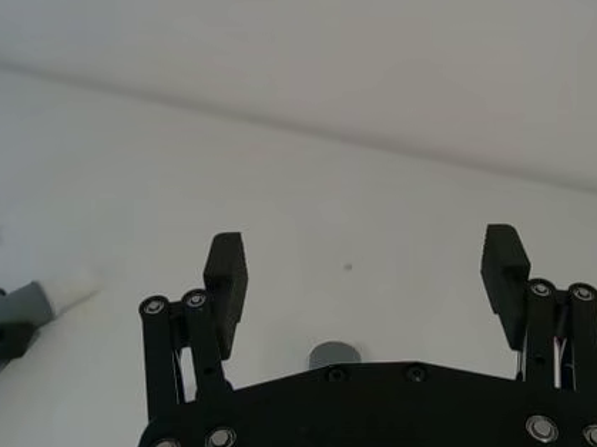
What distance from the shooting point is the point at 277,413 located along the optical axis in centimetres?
11.2

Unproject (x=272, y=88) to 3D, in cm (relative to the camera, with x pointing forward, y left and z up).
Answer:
(50.6, 2.3, 12.3)

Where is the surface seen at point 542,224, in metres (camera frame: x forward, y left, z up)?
(0.428, -0.192, -0.001)

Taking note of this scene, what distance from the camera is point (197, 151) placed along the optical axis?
505 mm

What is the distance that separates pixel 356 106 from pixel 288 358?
24.0 cm

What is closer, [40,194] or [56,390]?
[56,390]

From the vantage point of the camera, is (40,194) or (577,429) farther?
(40,194)

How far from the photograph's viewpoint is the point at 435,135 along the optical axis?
476 millimetres

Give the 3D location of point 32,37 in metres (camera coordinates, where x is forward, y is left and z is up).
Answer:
(0.561, 0.264, 0.185)

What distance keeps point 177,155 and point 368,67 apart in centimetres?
18.4

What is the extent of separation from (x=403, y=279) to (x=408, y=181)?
0.114 metres

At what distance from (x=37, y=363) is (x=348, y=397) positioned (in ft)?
0.902

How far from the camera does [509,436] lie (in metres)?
0.103

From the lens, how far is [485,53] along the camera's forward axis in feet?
1.355

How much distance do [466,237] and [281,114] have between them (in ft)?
0.681

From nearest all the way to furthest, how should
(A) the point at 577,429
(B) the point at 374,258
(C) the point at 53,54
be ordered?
(A) the point at 577,429
(B) the point at 374,258
(C) the point at 53,54

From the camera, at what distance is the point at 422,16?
412 millimetres

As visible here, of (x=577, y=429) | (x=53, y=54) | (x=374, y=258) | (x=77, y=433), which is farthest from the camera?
(x=53, y=54)

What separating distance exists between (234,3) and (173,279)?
236 millimetres

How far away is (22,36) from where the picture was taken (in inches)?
22.23

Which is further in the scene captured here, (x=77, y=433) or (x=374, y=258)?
(x=374, y=258)

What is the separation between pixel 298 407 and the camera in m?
0.113

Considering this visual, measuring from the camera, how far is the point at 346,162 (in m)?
0.492
